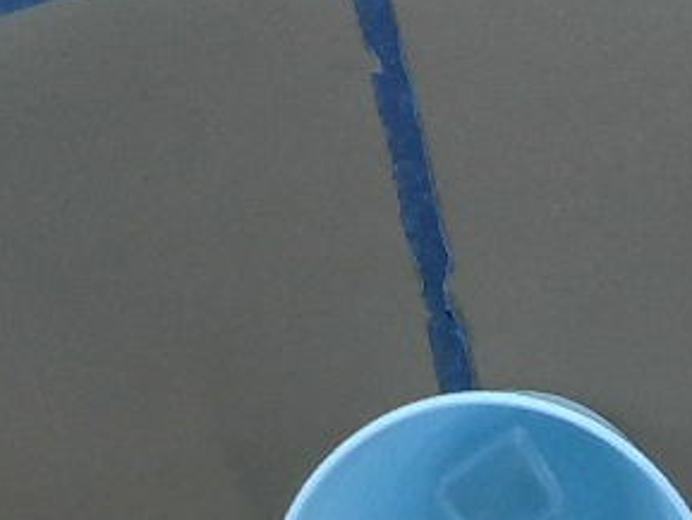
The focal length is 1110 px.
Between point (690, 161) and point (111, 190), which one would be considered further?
point (111, 190)

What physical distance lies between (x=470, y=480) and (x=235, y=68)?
117mm

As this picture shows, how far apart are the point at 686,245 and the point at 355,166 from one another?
0.270ft

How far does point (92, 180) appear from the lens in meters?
0.293

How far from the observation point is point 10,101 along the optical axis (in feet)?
0.981

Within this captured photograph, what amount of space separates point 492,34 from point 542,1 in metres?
0.015

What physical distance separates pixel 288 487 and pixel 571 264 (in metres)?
0.089

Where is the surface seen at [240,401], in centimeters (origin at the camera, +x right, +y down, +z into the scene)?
(-2.6, 3.5, 28.4)

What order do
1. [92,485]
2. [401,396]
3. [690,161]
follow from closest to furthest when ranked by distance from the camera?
[690,161]
[401,396]
[92,485]

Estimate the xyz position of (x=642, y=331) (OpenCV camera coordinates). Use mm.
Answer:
(70, 17, 258)

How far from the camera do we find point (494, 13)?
0.870 feet

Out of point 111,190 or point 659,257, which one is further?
point 111,190

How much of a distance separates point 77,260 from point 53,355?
0.025m

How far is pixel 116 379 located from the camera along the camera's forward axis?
293 mm

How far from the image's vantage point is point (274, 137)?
28.0 centimetres

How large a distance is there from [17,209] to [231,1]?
7.9cm

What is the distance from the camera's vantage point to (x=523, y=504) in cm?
25.4

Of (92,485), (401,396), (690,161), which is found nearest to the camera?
(690,161)

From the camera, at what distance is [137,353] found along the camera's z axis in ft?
0.954

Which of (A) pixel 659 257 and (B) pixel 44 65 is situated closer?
(A) pixel 659 257

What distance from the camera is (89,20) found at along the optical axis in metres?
0.293

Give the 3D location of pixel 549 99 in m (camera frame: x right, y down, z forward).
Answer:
(0.049, -0.039, 0.262)

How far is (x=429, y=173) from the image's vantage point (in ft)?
0.887
